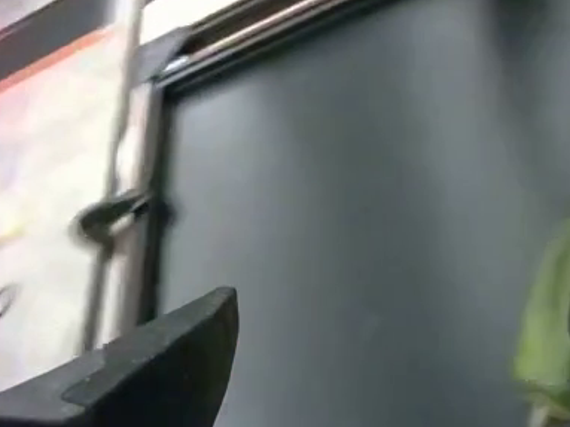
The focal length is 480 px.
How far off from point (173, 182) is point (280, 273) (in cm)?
16.4

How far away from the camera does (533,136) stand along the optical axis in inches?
11.73

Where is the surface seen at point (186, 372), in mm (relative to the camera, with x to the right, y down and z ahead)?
(-16, 27, 84)

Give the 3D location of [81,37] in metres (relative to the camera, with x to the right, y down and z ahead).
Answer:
(-1.047, -0.917, 2.725)

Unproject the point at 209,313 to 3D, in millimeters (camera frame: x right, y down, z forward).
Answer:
(-14, 19, 92)

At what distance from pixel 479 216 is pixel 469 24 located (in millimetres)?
168

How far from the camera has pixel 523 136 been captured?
302 mm

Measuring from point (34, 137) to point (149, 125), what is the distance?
7.498ft

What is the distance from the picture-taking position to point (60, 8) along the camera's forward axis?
299.0cm

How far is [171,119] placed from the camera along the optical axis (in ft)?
1.67

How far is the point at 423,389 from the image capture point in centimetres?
26.9

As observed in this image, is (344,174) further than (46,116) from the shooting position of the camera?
No

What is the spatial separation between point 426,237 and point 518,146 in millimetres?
86

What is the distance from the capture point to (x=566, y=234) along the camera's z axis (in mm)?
235

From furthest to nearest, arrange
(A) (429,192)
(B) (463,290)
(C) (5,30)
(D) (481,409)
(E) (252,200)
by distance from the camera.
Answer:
1. (C) (5,30)
2. (E) (252,200)
3. (A) (429,192)
4. (B) (463,290)
5. (D) (481,409)

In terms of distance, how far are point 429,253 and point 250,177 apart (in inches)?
6.96

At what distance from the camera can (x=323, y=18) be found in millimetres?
452

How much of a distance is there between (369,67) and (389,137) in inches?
3.01

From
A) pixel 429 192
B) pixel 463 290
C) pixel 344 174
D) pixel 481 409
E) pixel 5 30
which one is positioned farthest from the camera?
pixel 5 30

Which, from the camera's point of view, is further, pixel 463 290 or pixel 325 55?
pixel 325 55

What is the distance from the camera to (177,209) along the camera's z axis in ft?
1.48

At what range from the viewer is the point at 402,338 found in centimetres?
28.9

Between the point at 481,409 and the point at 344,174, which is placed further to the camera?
the point at 344,174
